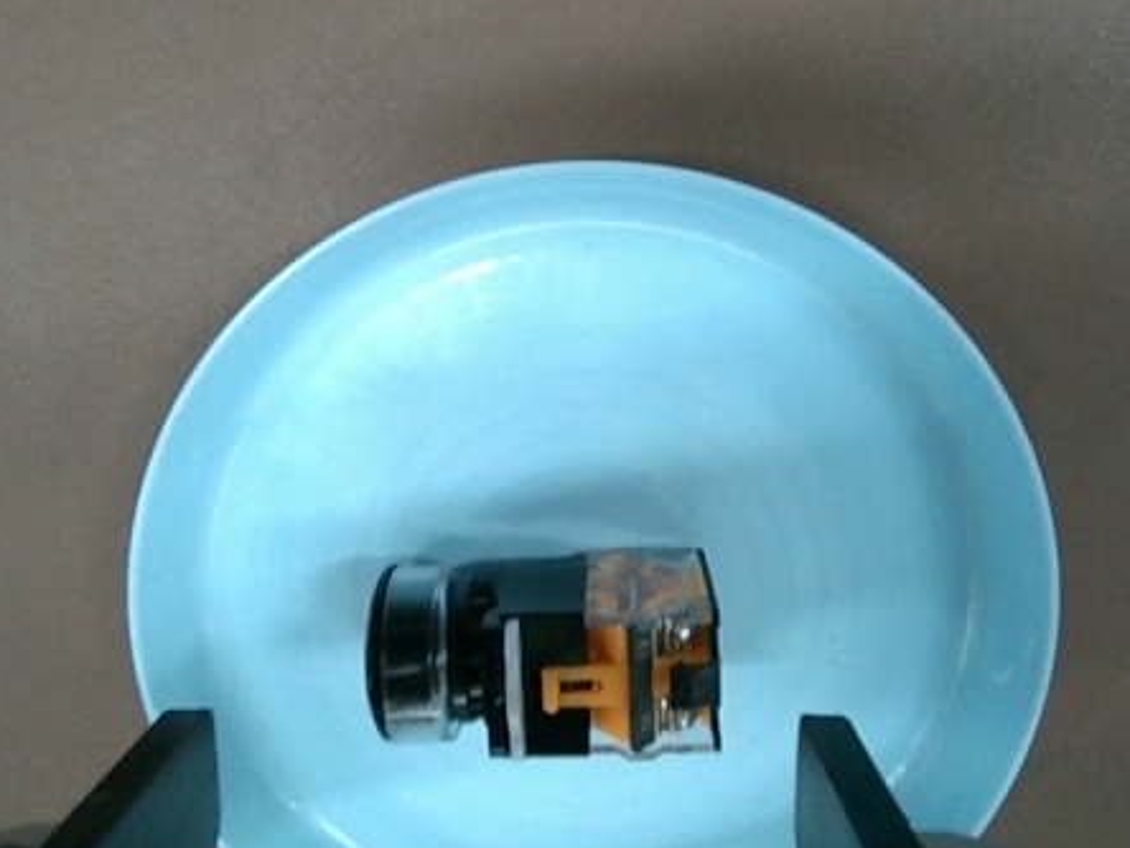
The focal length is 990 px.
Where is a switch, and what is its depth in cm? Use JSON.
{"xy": [558, 653], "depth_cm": 18.0}
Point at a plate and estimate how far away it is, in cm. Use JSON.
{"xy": [586, 332], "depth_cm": 19.5}
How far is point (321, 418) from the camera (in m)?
0.199
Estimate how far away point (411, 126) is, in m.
0.194
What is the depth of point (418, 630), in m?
0.186
